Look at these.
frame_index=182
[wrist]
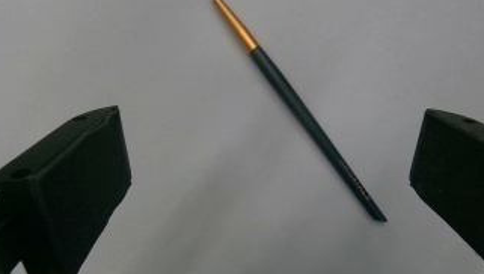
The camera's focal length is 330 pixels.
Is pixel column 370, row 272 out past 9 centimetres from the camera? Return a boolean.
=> true
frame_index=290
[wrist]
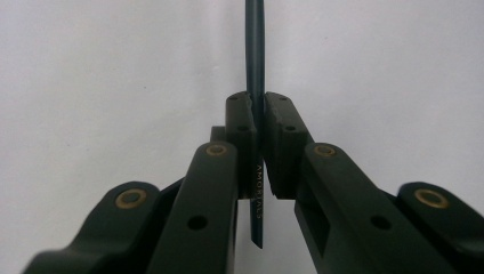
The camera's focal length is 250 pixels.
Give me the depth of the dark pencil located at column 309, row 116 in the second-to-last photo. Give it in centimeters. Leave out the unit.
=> 16.6
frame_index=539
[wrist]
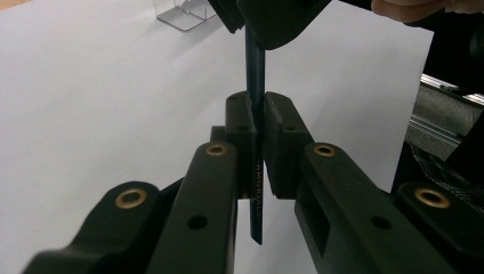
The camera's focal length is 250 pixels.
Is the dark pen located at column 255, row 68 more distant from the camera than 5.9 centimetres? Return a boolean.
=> true
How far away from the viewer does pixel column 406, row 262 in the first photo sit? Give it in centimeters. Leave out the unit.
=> 15.6
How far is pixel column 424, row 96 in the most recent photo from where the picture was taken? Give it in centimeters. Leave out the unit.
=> 147.4
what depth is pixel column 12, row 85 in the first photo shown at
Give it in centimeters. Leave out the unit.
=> 17.3
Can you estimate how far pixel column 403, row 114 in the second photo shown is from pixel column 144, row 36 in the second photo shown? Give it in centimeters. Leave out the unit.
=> 14.8
